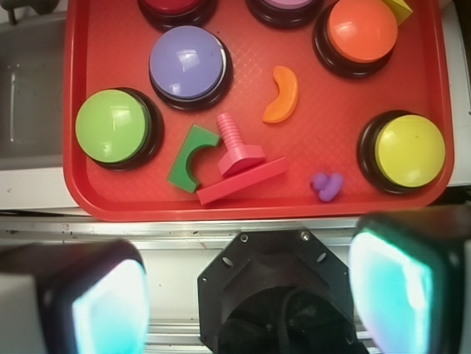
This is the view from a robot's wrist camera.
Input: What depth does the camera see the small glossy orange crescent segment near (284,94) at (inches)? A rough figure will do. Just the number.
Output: 11
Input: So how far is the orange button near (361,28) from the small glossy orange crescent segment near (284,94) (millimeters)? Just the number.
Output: 99
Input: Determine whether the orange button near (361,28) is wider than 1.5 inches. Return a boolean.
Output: true
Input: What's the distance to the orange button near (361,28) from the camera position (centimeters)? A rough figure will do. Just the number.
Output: 26
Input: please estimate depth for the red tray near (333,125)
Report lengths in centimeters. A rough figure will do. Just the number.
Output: 29
